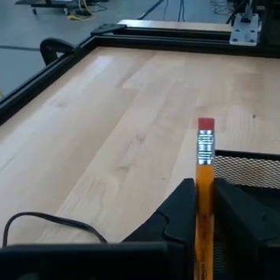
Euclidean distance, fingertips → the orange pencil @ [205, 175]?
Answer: 0.8 cm
